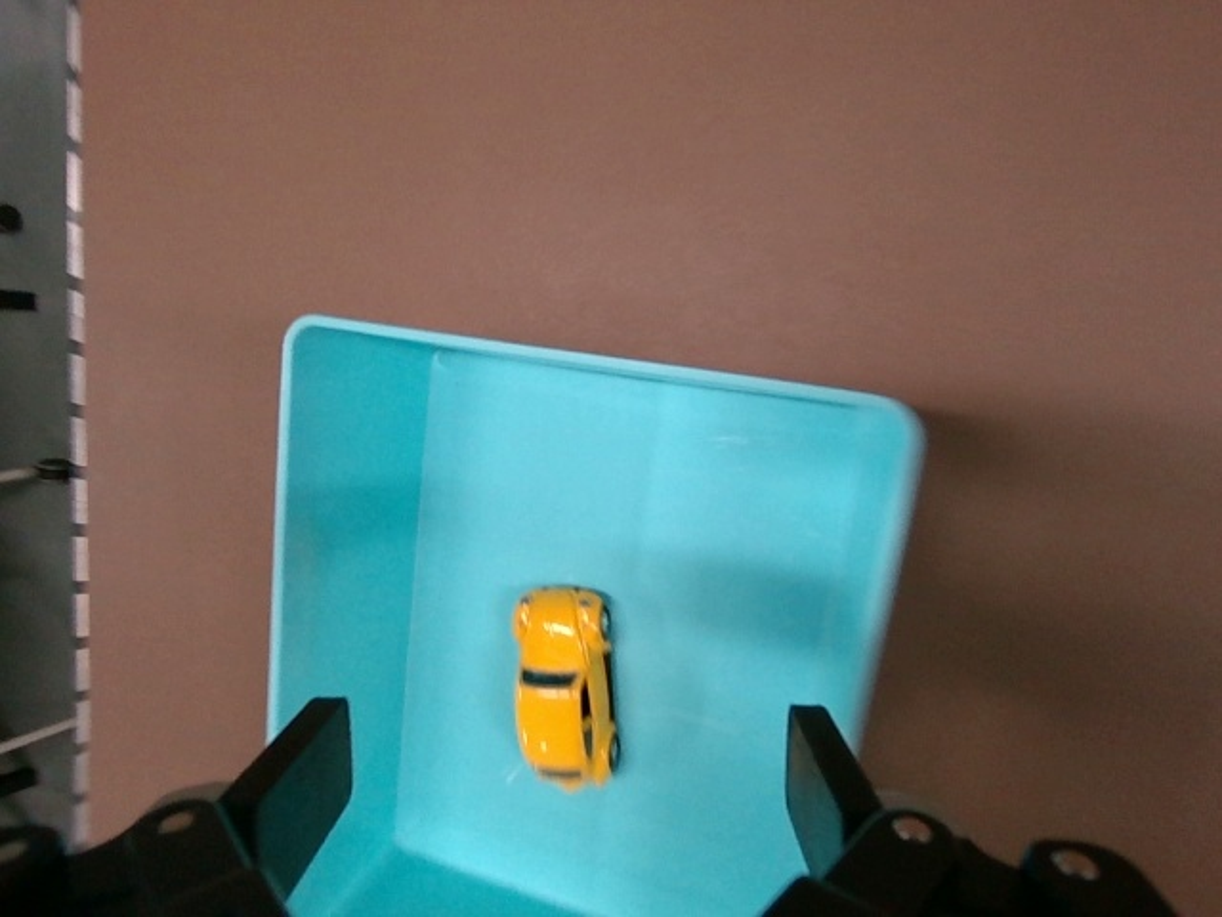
the yellow beetle car seen at (x=562, y=621) width estimate = 1.8 in
the yellow beetle car seen at (x=562, y=621) long side = 4.1 in
the yellow beetle car seen at (x=562, y=621) depth (from camera) = 14.3 in
measured depth of the teal bin seen at (x=461, y=472) = 15.5 in
